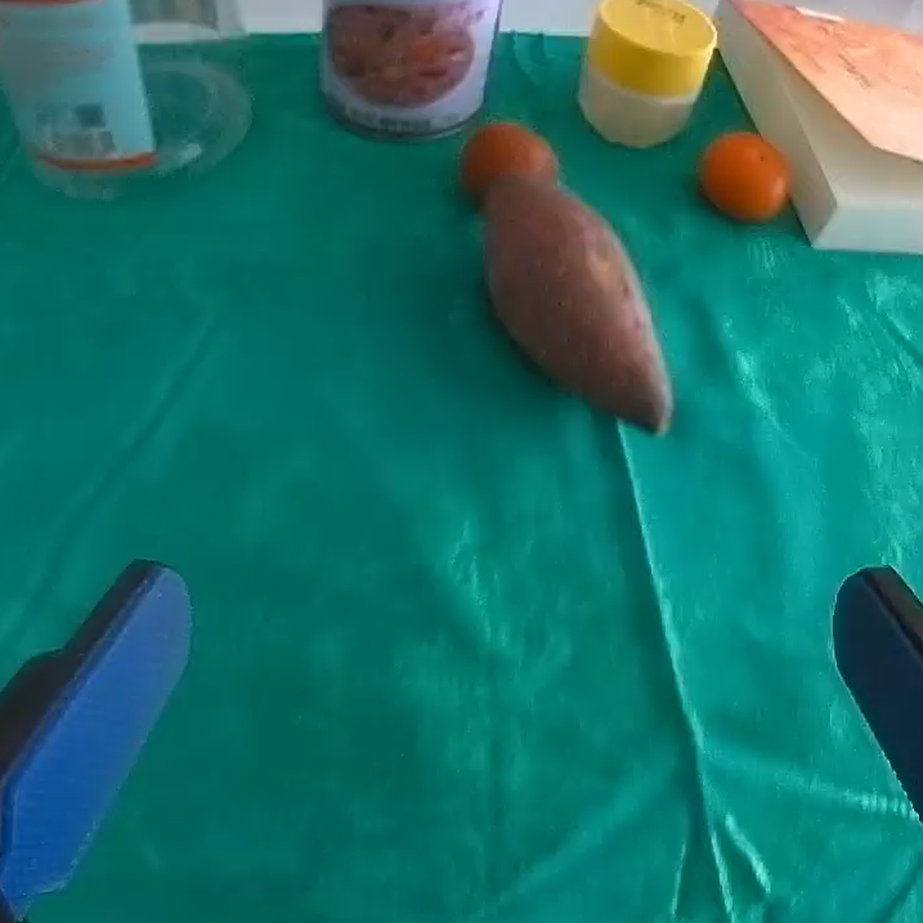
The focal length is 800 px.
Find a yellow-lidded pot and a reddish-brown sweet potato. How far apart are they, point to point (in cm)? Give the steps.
Yellow-lidded pot: pixel (649, 41), depth ~ 26.1 cm
Reddish-brown sweet potato: pixel (564, 286), depth ~ 20.8 cm
Offset across the image ~ 9.7 cm
Depth offset = 26.1 - 20.8 = 5.3 cm
Straight-line distance = sqrt(offset across the image**2 + depth offset**2) = sqrt(9.7**2 + 5.3**2) = 11.1 cm
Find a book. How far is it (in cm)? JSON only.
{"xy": [921, 146], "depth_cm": 25.8}
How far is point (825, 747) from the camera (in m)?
0.172
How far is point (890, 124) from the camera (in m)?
0.266
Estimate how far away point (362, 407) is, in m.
0.212
